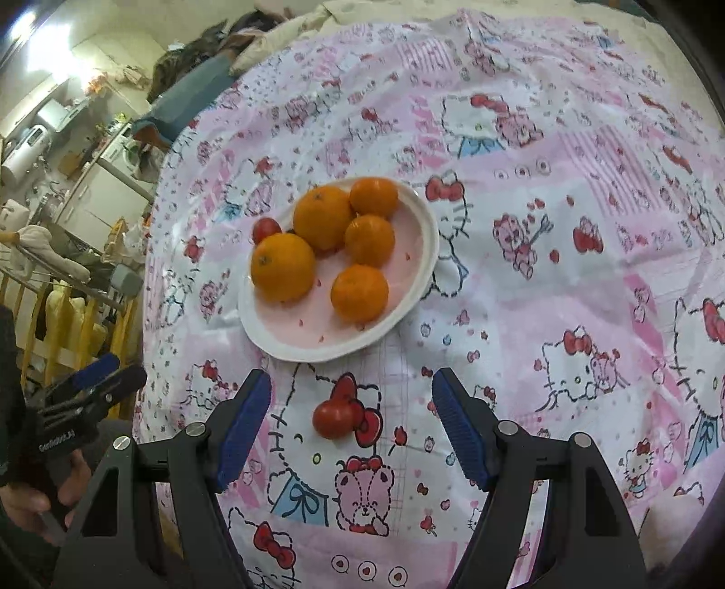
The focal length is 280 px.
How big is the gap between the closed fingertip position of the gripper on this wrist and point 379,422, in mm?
81

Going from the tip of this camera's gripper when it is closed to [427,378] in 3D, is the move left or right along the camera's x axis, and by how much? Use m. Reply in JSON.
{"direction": "right", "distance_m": 0.053}

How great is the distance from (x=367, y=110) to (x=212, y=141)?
1.087ft

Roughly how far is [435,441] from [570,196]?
0.220 m

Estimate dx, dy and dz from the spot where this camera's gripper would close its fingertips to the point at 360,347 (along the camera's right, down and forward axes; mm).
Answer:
(5, -6, 57)

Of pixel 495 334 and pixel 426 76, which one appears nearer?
pixel 495 334

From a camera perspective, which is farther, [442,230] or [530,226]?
[442,230]

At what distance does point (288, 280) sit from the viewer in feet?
0.770

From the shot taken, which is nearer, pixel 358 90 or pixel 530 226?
pixel 530 226

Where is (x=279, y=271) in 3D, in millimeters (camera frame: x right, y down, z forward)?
(-60, -26, 229)

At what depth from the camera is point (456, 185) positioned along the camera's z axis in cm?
23.1

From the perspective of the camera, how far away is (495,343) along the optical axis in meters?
0.175

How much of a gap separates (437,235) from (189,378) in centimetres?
28.9

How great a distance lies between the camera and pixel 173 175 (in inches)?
16.68

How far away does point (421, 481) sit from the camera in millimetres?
152

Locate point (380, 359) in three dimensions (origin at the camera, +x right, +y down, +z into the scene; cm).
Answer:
(2.2, 4.4, 20.9)

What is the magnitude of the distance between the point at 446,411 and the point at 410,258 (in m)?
0.154

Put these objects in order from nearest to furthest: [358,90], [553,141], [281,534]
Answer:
[281,534]
[553,141]
[358,90]

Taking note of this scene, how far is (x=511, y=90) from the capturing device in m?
0.237

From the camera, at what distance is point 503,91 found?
24.3 centimetres

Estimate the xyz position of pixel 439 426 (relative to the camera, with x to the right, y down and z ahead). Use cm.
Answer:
(5.8, 8.3, 16.6)

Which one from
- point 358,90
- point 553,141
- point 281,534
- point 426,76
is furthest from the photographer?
point 358,90

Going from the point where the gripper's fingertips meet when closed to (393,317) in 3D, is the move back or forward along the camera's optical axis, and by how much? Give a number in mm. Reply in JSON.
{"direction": "forward", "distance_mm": 62}

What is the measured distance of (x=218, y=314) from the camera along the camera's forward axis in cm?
29.2

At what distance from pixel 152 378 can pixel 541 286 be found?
42.9cm

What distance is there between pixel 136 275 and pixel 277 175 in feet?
6.051

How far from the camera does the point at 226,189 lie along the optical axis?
1.246 ft
